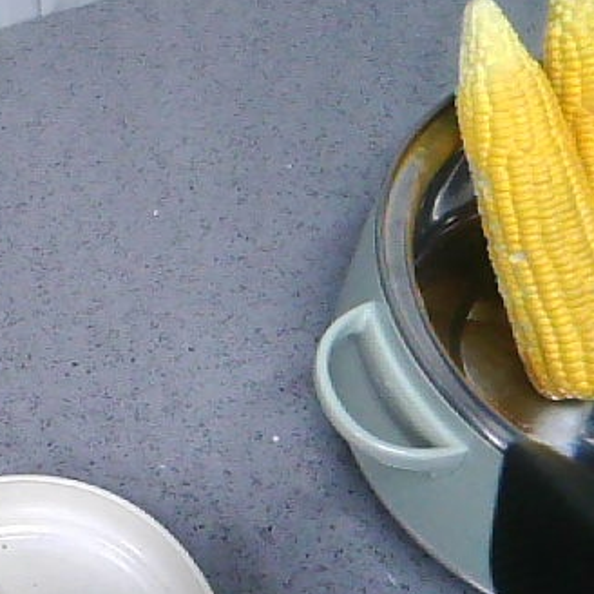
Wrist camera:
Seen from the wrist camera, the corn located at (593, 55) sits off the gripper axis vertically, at 0.8 inches up.
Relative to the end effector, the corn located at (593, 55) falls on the right.
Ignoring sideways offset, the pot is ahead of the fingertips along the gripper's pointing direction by 8.0 inches.
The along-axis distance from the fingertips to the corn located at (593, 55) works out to 11.7 inches.
